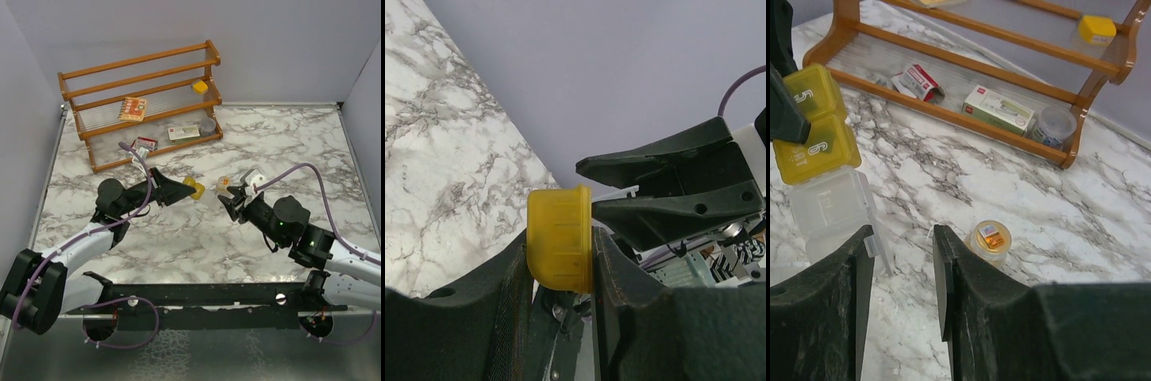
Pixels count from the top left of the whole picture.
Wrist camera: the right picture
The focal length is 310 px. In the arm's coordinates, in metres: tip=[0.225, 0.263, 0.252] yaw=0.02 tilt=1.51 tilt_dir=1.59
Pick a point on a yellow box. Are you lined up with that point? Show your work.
Yellow box: pixel (817, 143)
Going straight down, the gripper lands at: (889, 337)
Error right in the picture ~ -0.046 m
Error up in the picture ~ 0.044 m
Picture right, in the arm's axes = (cos(yaw), sin(yaw)) = (cos(0.02), sin(0.02)) = (1.000, 0.020)
Picture up, in the arm's axes = (-sin(yaw), cos(yaw)) = (-0.020, 1.000)
Move = error right * picture right + error up * picture up = -0.046 * (1.000, 0.020) + 0.044 * (-0.020, 1.000) = (-0.047, 0.043) m
Target = tip + move = (0.225, 0.263) + (-0.047, 0.043) = (0.178, 0.306) m
Length of the move = sqrt((-0.047)**2 + 0.043**2) = 0.064 m
Lined up (within 0.02 m)? 0.064 >= 0.02, so no
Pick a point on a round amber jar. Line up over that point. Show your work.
Round amber jar: pixel (990, 239)
Going straight down, the gripper lands at: (889, 337)
Error right in the picture ~ 0.095 m
Error up in the picture ~ 0.071 m
Picture right, in the arm's axes = (cos(yaw), sin(yaw)) = (cos(0.02), sin(0.02)) = (1.000, 0.020)
Picture up, in the arm's axes = (-sin(yaw), cos(yaw)) = (-0.020, 1.000)
Move = error right * picture right + error up * picture up = 0.095 * (1.000, 0.020) + 0.071 * (-0.020, 1.000) = (0.094, 0.073) m
Target = tip + move = (0.225, 0.263) + (0.094, 0.073) = (0.319, 0.336) m
Length of the move = sqrt(0.094**2 + 0.073**2) = 0.119 m
Lined up already (within 0.02 m)? 0.119 >= 0.02, so no
